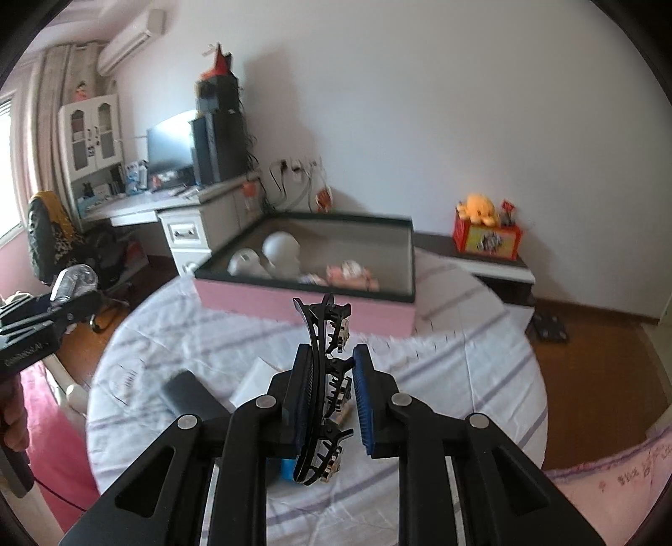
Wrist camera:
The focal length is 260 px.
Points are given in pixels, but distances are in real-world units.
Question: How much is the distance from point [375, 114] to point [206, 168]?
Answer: 34 inches

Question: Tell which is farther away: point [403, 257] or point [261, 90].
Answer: point [261, 90]

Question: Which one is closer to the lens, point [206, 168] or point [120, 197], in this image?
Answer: point [206, 168]

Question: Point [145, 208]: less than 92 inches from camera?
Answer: yes

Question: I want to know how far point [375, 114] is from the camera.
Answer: 41 inches

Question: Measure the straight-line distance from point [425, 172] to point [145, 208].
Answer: 56 inches

